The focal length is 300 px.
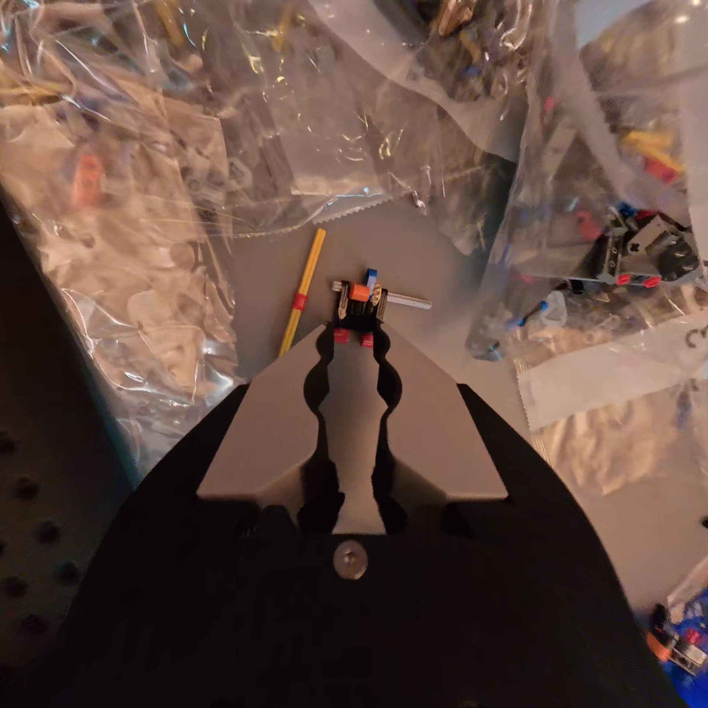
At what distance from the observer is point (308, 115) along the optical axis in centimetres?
13.7

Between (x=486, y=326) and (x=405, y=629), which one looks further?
(x=486, y=326)

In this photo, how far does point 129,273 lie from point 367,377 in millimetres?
127

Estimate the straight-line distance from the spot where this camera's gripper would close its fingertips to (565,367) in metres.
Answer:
0.130

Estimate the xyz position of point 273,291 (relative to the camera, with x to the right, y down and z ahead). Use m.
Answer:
(-0.041, -0.032, 0.152)

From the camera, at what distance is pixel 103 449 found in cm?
14.0

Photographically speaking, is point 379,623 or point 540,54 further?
point 540,54

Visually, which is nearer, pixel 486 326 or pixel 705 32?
pixel 705 32

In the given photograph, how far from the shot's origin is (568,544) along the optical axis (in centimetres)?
5.5

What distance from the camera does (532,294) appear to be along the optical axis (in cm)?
13.1

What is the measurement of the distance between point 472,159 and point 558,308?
94 millimetres

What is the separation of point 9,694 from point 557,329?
33.4 cm

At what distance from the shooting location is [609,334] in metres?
0.174

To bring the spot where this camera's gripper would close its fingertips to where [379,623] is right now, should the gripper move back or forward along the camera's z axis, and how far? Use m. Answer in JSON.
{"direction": "back", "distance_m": 0.110}

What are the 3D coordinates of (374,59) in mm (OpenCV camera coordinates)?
(9, -135, 136)

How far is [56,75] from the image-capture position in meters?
0.105

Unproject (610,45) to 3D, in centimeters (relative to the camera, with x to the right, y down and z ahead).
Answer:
(6.4, -7.7, 7.4)

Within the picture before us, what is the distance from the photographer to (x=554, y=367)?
177 millimetres

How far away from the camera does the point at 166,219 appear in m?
0.137

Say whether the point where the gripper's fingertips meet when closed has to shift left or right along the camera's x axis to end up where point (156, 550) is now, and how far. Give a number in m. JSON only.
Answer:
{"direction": "left", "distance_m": 0.036}

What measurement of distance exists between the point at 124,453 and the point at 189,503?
0.411 feet

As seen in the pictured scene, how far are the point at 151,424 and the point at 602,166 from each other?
216 mm

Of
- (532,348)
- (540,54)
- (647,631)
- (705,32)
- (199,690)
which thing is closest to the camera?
(199,690)

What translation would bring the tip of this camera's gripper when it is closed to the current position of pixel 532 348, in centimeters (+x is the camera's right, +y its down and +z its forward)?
(10.5, 1.2, 2.2)

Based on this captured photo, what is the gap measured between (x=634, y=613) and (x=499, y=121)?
338 mm

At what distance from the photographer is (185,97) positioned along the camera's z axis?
0.398ft

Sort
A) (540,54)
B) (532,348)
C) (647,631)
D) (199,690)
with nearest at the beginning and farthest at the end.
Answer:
(199,690), (540,54), (532,348), (647,631)
